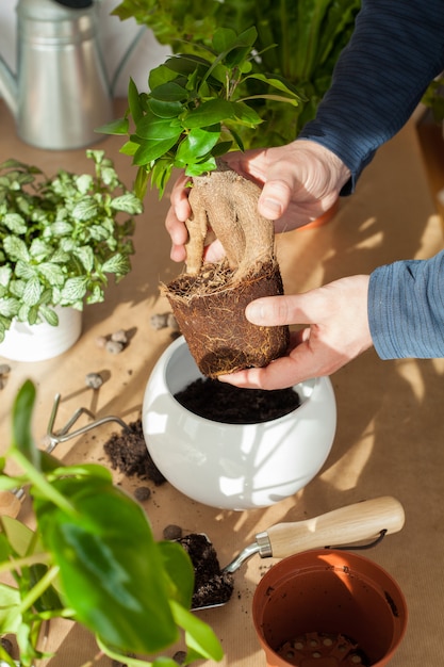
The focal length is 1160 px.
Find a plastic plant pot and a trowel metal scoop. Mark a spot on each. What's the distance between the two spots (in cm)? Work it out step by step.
Plastic plant pot: at (328, 612), depth ≈ 97.1 cm
Trowel metal scoop: at (324, 532), depth ≈ 97.4 cm
Gap in the image plane ≈ 6.6 cm
Depth gap = 97.4 − 97.1 = 0.3 cm
Total distance = √(gap in the image plane² + depth gap²) = √(6.6² + 0.3²) = 6.6 cm
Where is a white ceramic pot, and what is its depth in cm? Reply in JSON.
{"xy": [233, 445], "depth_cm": 101.1}
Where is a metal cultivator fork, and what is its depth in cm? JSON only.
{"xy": [66, 430], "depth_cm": 113.2}
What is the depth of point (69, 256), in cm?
116.9
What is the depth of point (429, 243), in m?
1.433
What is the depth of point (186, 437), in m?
1.024
